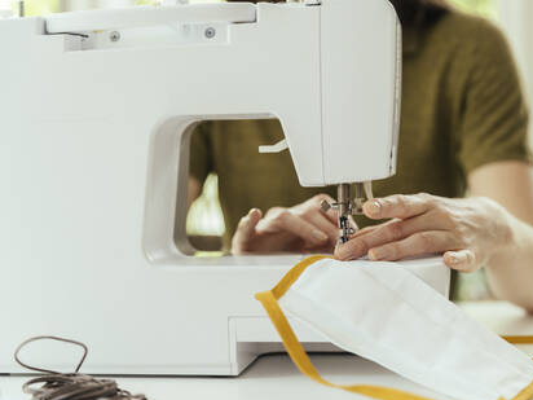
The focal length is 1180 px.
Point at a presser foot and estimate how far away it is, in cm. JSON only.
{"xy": [347, 207], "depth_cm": 87.5}
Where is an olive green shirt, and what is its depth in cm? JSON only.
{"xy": [431, 130], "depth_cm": 124.7}
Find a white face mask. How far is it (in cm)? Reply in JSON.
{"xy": [406, 329], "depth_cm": 81.0}
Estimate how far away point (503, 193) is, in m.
1.184
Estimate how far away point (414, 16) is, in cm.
126.1
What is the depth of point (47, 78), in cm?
88.1
